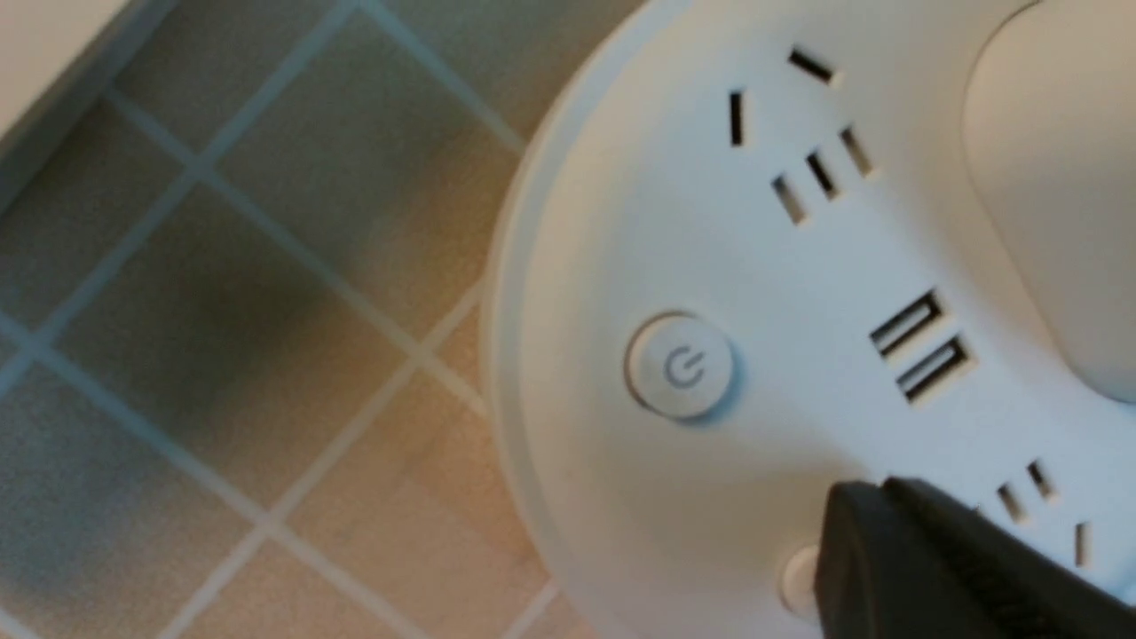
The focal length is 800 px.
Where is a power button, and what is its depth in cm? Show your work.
Position in the image: (678, 365)
Edge pixels: (629, 348), (729, 385)
Span in pixels = sqrt((729 - 629)^2 + (385 - 348)^2) = 107 px
Actual span: about 1.6 cm
Distance = focal length * actual span / span in pixels = 800 * 1.6 / 107 = 12.0 cm
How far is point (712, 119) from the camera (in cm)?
11.2
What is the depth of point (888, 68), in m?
0.116
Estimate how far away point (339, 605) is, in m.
0.142
